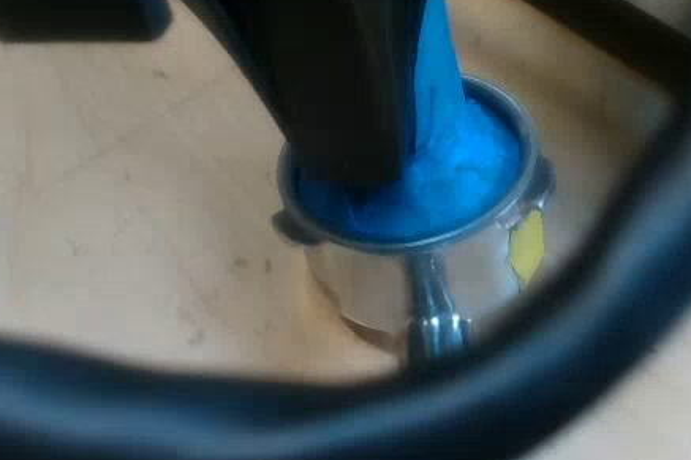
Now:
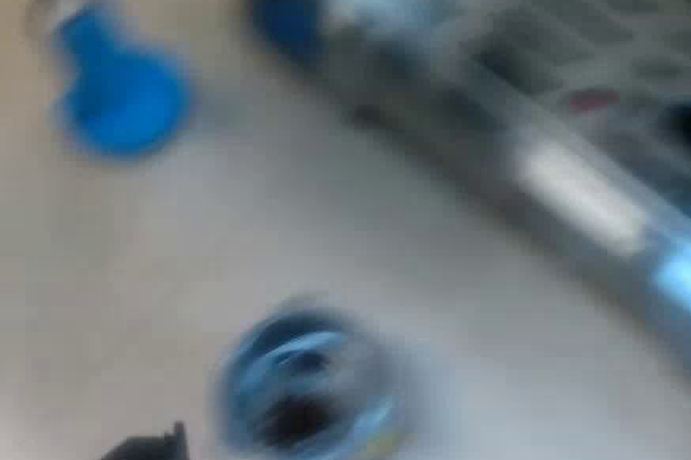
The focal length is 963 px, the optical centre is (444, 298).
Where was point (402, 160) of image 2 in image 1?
out of view
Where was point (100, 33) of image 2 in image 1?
out of view
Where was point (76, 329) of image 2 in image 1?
[18, 133]
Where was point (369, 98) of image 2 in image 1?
out of view
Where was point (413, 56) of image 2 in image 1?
out of view
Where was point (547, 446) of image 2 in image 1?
out of view
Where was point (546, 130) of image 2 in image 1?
out of view
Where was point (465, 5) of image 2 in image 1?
out of view
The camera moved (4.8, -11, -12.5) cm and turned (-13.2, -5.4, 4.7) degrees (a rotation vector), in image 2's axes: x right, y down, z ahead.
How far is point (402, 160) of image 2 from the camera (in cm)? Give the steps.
Same point in image 1: out of view, so can't triangulate
Estimated depth: about 40.5 cm
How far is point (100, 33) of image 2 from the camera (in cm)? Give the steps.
Same point in image 1: out of view, so can't triangulate
Estimated depth: about 37.3 cm
